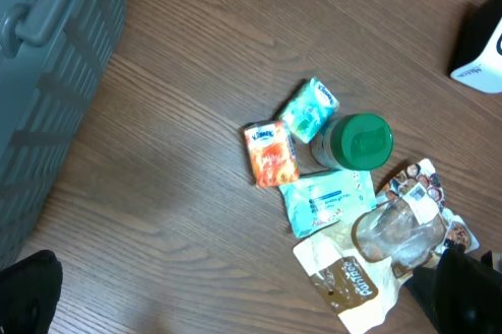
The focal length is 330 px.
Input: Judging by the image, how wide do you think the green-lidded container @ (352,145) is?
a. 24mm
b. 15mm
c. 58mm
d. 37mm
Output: c.
